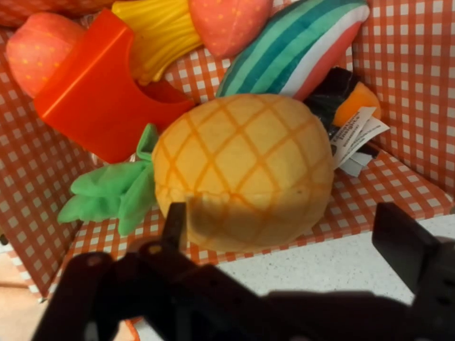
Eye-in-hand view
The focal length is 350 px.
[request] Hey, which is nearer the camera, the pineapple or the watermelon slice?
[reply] The pineapple
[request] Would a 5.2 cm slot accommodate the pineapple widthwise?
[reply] No
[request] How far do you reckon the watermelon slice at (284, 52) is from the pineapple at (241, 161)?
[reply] 7.7 cm
